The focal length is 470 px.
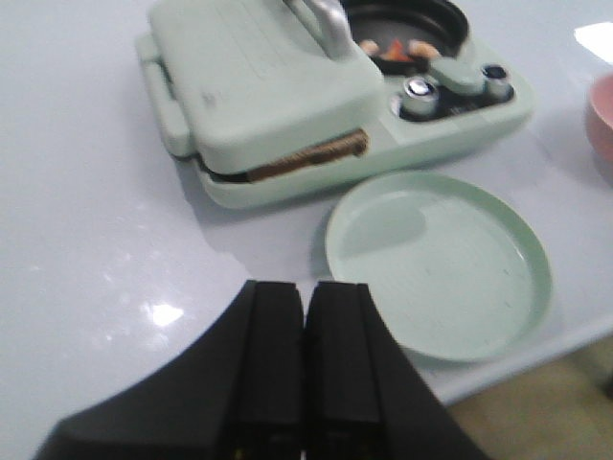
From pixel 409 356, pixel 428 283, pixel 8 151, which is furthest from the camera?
pixel 8 151

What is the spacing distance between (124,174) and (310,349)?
434 mm

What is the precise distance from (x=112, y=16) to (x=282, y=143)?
1.485 feet

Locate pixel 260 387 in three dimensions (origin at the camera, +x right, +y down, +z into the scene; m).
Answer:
(-0.008, 0.029, 0.078)

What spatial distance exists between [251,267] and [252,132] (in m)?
0.12

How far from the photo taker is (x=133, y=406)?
0.07 m

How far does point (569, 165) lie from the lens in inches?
19.75

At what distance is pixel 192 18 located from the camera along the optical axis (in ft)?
1.57

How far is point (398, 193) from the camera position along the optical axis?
457 mm

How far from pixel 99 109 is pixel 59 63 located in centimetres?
11.6

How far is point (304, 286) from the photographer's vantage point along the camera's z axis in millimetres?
398

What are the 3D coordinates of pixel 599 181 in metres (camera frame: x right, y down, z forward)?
(0.300, -0.028, 0.487)

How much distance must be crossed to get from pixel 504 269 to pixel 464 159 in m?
0.14

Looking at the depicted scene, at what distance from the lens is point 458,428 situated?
6.9 cm

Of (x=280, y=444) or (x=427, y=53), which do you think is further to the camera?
(x=427, y=53)

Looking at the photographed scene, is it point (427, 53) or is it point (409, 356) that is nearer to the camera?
point (409, 356)

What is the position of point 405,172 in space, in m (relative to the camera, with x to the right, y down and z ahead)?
(0.095, -0.034, 0.453)

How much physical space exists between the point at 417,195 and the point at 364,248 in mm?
84

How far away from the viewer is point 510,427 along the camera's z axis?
1.08 metres

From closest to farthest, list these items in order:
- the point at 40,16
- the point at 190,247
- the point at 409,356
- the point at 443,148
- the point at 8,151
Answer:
the point at 409,356, the point at 190,247, the point at 443,148, the point at 8,151, the point at 40,16

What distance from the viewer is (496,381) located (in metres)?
0.35

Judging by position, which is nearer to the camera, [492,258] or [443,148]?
[492,258]

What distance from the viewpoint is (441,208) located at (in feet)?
1.48
